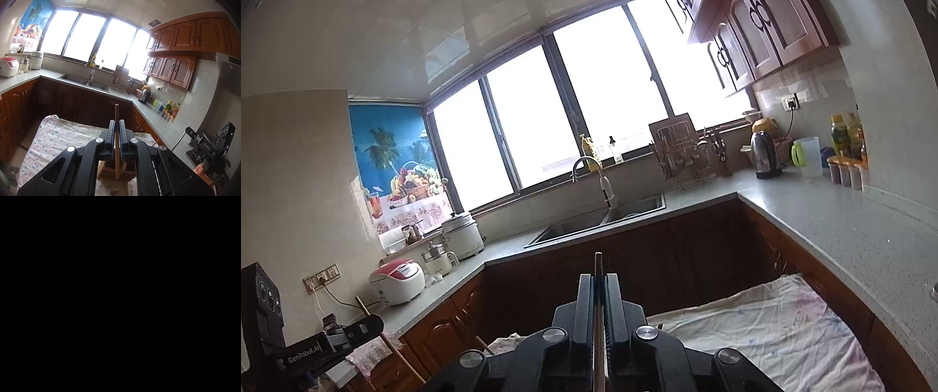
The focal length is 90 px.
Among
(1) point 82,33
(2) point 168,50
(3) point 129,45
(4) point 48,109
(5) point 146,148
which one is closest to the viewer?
(5) point 146,148

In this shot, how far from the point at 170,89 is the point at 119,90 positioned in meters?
0.906

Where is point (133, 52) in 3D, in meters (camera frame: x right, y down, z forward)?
(0.377, -1.026, 1.826)

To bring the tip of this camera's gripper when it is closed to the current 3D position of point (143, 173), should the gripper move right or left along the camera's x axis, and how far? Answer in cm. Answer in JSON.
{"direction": "right", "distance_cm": 1.6}

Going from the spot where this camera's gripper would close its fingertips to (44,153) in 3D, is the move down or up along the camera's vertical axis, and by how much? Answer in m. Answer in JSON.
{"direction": "down", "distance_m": 0.199}

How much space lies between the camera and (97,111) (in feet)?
4.355

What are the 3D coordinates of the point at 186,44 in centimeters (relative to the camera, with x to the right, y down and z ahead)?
(83.0, -64.6, 70.7)

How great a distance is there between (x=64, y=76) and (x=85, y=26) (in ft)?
3.816

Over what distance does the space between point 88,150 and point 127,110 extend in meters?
1.346

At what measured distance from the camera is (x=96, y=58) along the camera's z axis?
164.6 centimetres

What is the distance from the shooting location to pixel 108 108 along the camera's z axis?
1.337 meters

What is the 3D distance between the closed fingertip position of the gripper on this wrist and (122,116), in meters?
1.310

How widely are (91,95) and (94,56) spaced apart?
793mm

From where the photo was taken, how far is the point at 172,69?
105.0 cm

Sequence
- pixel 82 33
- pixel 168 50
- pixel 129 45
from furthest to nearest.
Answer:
pixel 129 45
pixel 82 33
pixel 168 50

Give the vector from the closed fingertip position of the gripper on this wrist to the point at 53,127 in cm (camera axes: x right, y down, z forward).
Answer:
(-35.6, 12.4, 29.3)

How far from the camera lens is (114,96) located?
1.285 metres

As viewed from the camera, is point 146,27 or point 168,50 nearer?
point 168,50

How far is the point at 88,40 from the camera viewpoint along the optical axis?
1.572 m

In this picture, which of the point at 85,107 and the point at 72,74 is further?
the point at 72,74

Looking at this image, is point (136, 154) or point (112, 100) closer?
point (136, 154)

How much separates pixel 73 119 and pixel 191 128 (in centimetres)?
154.6

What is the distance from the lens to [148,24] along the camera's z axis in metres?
1.336

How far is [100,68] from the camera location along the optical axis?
5.540 ft

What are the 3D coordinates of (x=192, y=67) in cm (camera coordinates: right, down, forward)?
(85.6, -34.8, 73.1)

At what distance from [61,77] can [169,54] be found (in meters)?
1.649

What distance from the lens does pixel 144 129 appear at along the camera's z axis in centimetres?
93.4
